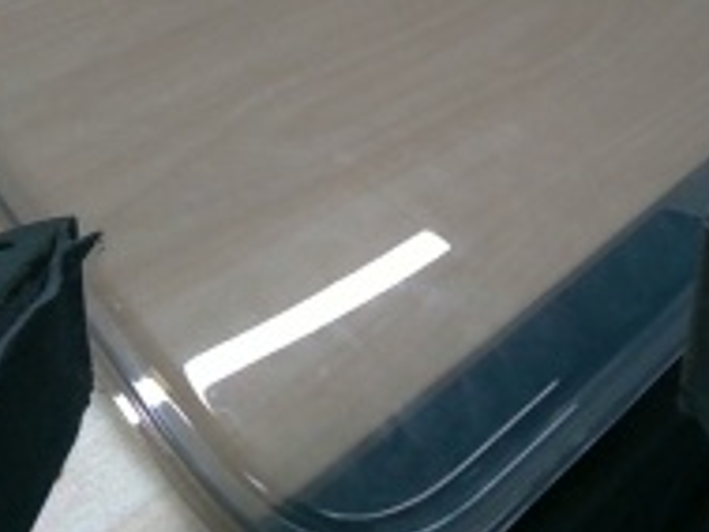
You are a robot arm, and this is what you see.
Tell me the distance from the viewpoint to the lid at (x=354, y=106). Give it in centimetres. It's roughly 20.7 cm from the lens.
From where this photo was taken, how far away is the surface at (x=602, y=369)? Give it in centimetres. Close to 18.1 cm.
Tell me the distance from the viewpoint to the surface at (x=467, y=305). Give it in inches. About 7.2 in from the camera.
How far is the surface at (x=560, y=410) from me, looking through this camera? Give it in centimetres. Roughly 17.3 cm from the viewpoint.
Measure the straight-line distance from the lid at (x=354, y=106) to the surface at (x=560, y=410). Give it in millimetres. Just about 89 mm.
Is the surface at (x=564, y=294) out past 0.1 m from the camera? Yes.
